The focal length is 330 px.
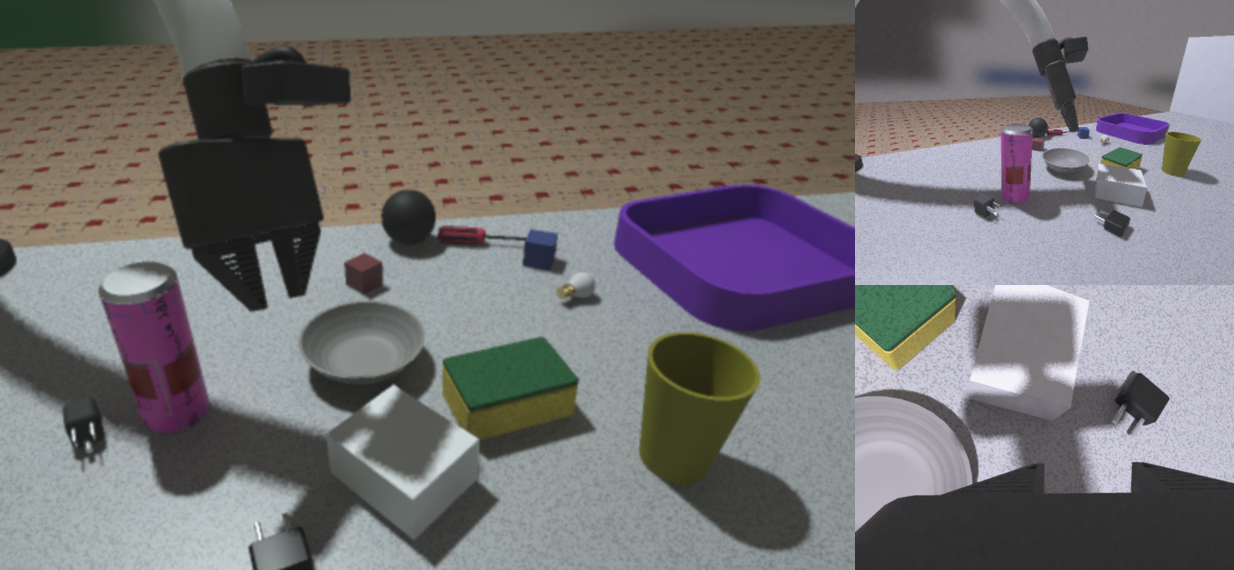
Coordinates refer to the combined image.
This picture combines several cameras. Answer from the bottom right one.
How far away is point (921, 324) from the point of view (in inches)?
8.39

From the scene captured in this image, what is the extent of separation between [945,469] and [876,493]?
0.150ft

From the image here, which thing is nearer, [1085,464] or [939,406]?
[939,406]

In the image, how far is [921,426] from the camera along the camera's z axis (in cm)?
21.9

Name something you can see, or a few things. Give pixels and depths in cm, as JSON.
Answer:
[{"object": "sponge", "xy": [902, 318], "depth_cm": 20.7}, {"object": "box", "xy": [1029, 350], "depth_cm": 22.4}, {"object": "plug", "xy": [1141, 401], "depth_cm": 26.8}, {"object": "bowl", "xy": [903, 455], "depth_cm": 22.6}]

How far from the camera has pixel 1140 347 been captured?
30.1 centimetres

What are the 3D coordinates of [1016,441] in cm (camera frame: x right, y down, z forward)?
(-2.2, 1.1, 25.3)

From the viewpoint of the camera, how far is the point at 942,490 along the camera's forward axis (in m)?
0.22

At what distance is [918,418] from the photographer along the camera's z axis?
0.706ft

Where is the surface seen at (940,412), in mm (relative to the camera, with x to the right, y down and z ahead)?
(-76, -11, 242)

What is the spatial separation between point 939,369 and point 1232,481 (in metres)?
0.27

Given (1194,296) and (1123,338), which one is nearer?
(1123,338)

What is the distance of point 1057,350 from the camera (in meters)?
0.23

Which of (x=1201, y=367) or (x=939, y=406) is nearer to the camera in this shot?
(x=939, y=406)

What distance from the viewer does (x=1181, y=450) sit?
11.48 inches

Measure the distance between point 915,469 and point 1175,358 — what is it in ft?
0.80

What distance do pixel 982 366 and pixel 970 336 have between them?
0.195 ft

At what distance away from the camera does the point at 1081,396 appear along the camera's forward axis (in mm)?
275
